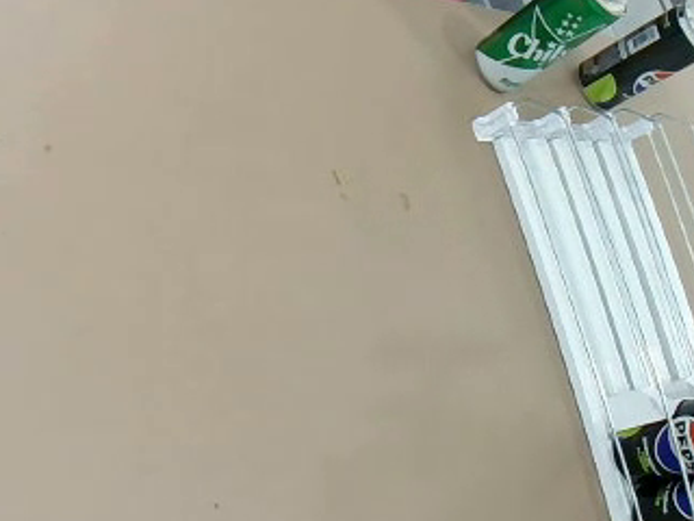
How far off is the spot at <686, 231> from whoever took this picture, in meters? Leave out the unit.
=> 0.780
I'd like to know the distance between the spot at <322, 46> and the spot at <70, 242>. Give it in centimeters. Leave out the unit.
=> 24.3
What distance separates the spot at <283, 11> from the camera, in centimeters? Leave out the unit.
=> 53.3
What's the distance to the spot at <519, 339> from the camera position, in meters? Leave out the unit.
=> 0.568
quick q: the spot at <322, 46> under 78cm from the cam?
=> yes
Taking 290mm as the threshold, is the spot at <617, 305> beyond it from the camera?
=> yes
